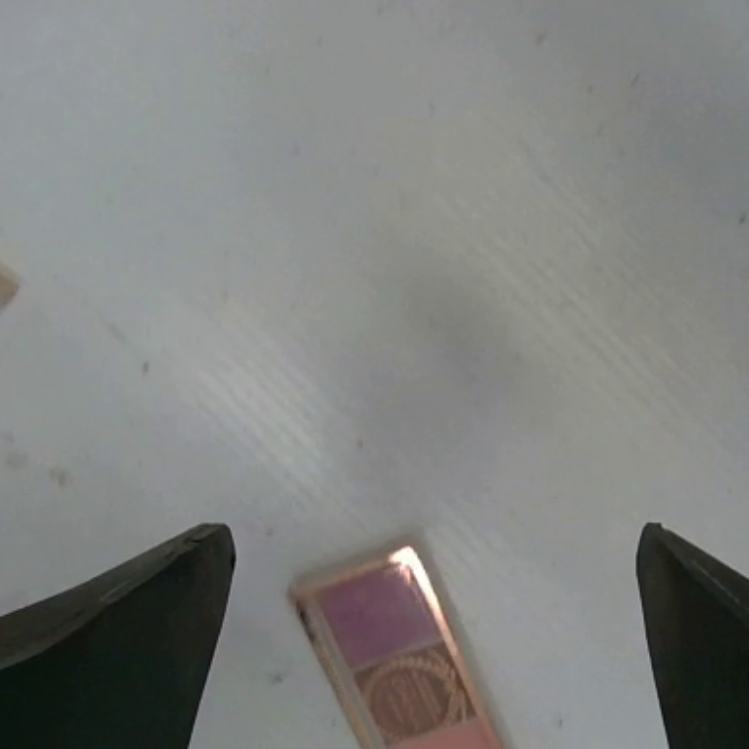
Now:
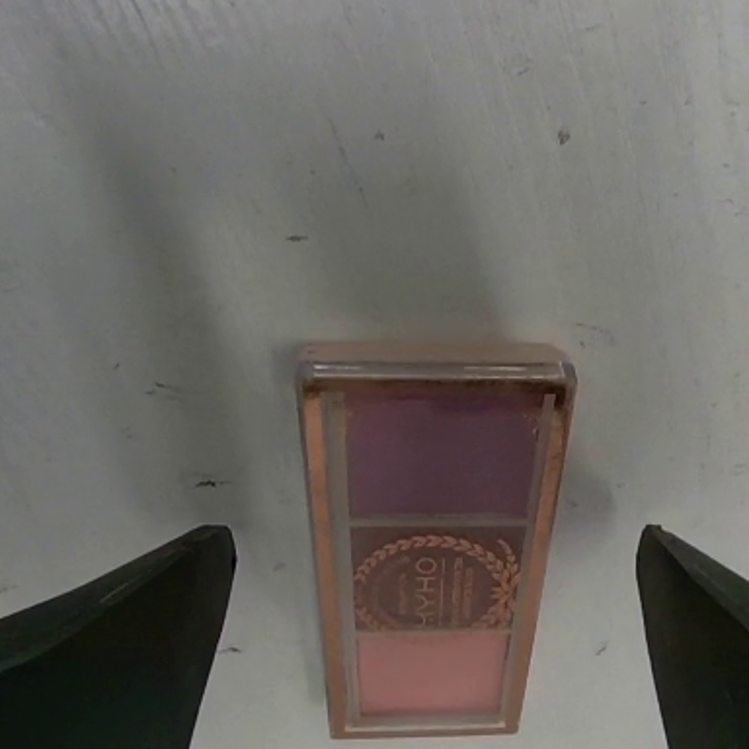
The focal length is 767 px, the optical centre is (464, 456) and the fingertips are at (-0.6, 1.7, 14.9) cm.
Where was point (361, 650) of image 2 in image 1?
out of view
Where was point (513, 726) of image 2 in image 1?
out of view
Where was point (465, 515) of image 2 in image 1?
[407, 645]
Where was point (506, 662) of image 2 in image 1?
[489, 744]
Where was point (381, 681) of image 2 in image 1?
out of view
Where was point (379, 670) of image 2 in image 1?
out of view
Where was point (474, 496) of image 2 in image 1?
[401, 627]
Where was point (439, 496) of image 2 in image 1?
[383, 634]
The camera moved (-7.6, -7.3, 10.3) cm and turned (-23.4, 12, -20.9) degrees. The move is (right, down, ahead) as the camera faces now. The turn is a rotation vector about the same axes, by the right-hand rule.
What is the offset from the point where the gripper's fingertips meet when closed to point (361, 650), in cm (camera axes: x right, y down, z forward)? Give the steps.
Same point in image 1: out of view, so can't triangulate
Depth ≈ 17.2 cm
Right of the camera = (x - centre x) * depth / focal length = (361 - 464) * 17.2 / 767 = -2.3 cm
Down from the camera = (y - centre y) * depth / focal length = (650 - 456) * 17.2 / 767 = 4.4 cm
From the fingertips = (right, down, depth) - fingertips = (-2.3, 4.4, 17.2) - (-0.6, 1.7, 14.9) = (-1.7, 2.7, 2.3) cm
Would closing now pinch that exact spot? no
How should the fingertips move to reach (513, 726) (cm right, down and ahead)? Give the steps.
Same point in image 1: out of view, so can't triangulate
Depth ≈ 19.3 cm
Right of the camera = (x - centre x) * depth / focal length = (513 - 464) * 19.3 / 767 = 1.2 cm
Down from the camera = (y - centre y) * depth / focal length = (726 - 456) * 19.3 / 767 = 6.8 cm
From the fingertips = (right, down, depth) - fingertips = (1.2, 6.8, 19.3) - (-0.6, 1.7, 14.9) = (1.8, 5.1, 4.4) cm
Would closing now pinch that exact spot? no
